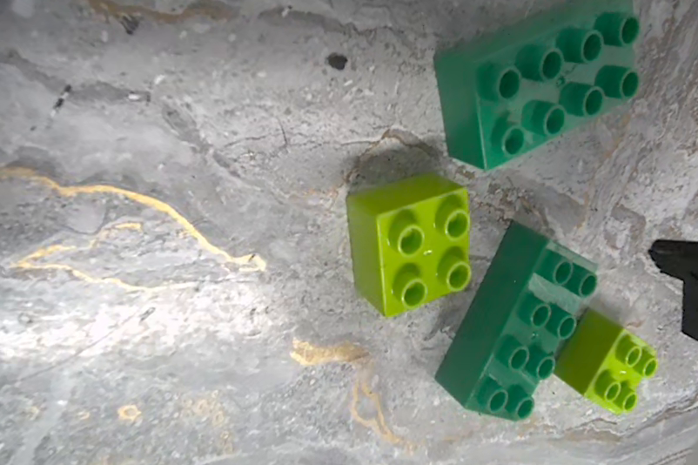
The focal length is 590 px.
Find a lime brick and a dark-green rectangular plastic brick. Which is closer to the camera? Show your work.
Lime brick: at (602, 366), depth ≈ 23.5 cm
Dark-green rectangular plastic brick: at (533, 79), depth ≈ 16.6 cm
Depths: 16.6 < 23.5
Answer: dark-green rectangular plastic brick
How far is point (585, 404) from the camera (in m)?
0.27
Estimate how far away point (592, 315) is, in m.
0.25
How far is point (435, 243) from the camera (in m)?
0.17
